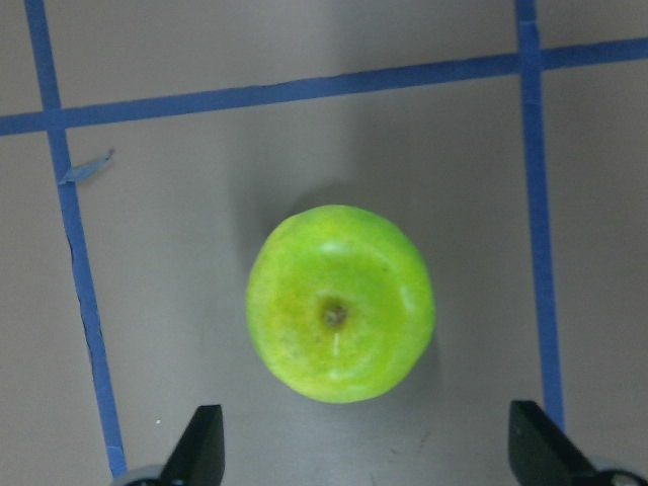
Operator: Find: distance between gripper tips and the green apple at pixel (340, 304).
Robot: 1.5 inches
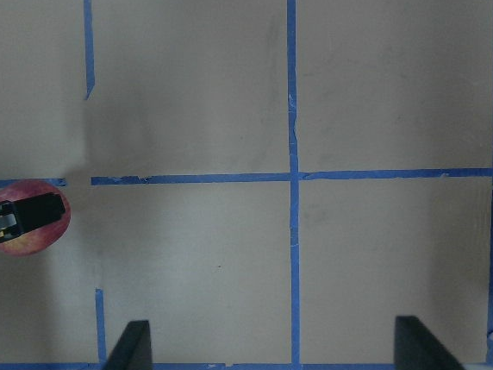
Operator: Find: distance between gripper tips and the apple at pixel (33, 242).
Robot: 13.0 inches
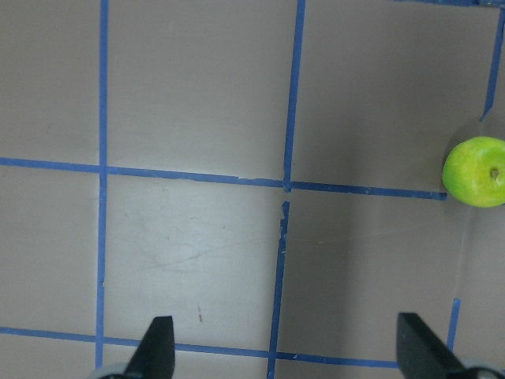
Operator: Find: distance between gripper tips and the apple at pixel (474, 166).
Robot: 13.9 inches
